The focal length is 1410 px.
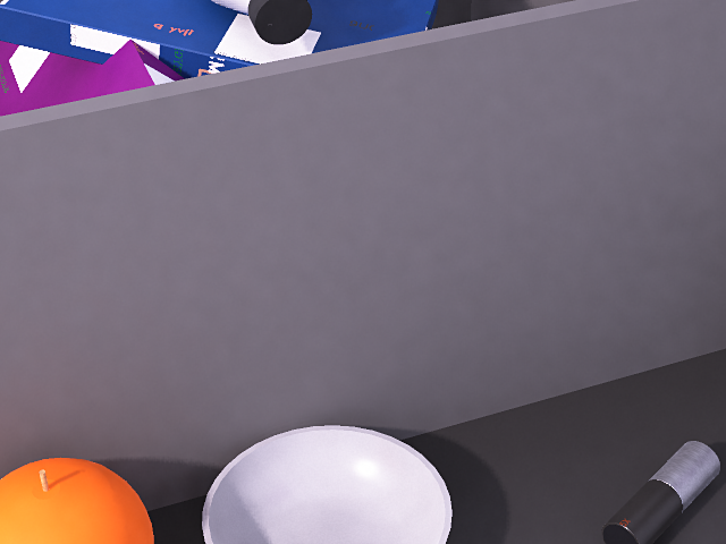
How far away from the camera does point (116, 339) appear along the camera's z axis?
61.2 centimetres

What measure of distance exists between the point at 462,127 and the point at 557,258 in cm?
10.0

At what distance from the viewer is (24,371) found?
0.604 meters

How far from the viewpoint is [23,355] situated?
0.599 meters

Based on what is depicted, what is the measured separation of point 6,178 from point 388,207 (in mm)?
169

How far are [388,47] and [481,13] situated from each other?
0.469 metres

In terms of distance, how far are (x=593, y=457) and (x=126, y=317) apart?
245mm

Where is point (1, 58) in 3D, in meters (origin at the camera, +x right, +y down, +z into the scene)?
(-0.217, -0.128, 0.844)

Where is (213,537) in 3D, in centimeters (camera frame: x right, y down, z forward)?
(-6.6, 11.8, 62.8)

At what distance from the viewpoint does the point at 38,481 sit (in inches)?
23.24

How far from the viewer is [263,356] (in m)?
0.648

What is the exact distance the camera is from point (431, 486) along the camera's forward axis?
652mm

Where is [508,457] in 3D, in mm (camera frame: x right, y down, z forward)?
(72, 92, 701)

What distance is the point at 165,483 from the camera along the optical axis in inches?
26.41

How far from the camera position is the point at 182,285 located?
0.609 meters

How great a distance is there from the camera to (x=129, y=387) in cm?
63.0

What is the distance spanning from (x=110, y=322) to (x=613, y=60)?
0.814 ft

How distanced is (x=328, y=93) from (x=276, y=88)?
0.023 metres
